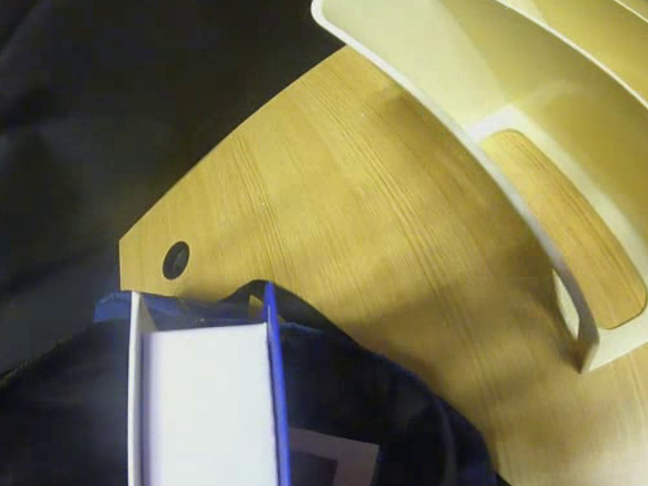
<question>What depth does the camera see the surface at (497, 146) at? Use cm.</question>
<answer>34.3 centimeters.</answer>
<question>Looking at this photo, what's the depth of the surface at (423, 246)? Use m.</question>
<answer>0.349 meters.</answer>
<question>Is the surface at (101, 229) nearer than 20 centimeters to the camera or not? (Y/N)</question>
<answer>N.</answer>
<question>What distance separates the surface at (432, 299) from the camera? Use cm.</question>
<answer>32.9 centimeters.</answer>
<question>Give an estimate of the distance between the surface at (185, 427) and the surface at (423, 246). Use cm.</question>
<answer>28.8 centimeters.</answer>
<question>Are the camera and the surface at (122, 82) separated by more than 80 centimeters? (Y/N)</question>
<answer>N.</answer>
